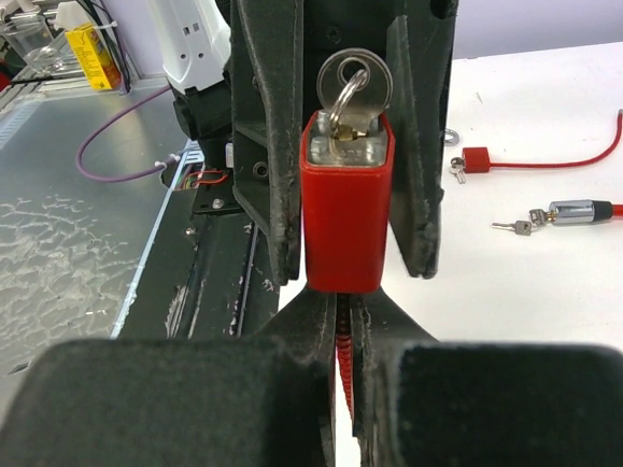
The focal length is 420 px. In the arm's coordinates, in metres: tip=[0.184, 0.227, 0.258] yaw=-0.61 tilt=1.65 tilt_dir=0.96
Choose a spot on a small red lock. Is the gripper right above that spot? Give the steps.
Small red lock: pixel (345, 198)
Spot straight below the gripper: (346, 266)
Gap right in the image ≈ 0.008 m
Gap up in the image ≈ -0.032 m, after correcting for the viewing angle (in raw pixels, the point is above the landing spot)
Image right, in the arm's axes = (cos(yaw), sin(yaw)) = (cos(-0.61), sin(-0.61)) = (0.820, -0.573)
Image up, in the arm's axes = (-sin(yaw), cos(yaw)) = (0.573, 0.820)
Move = gap right × image right + gap up × image up = 0.008 × (0.820, -0.573) + (-0.032) × (0.573, 0.820) = (-0.012, -0.031) m
New position = tip + move = (0.184, 0.227) + (-0.012, -0.031) = (0.172, 0.196) m
Length of the move = √((-0.012)² + (-0.031)²) = 0.033 m
Lined up (within 0.02 m)? 0.033 ≥ 0.02, so no
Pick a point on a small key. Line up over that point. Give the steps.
Small key: pixel (522, 227)
Spot straight below the gripper: (346, 266)
Gap right in the image ≈ 0.166 m
Gap up in the image ≈ 0.222 m
Image right, in the arm's axes = (cos(yaw), sin(yaw)) = (cos(-0.61), sin(-0.61)) = (0.820, -0.573)
Image up, in the arm's axes = (-sin(yaw), cos(yaw)) = (0.573, 0.820)
Move = gap right × image right + gap up × image up = 0.166 × (0.820, -0.573) + 0.222 × (0.573, 0.820) = (0.263, 0.087) m
New position = tip + move = (0.184, 0.227) + (0.263, 0.087) = (0.447, 0.314) m
Length of the move = √(0.263² + 0.087²) = 0.277 m
Lined up before moving (within 0.02 m)? 0.277 ≥ 0.02, so no
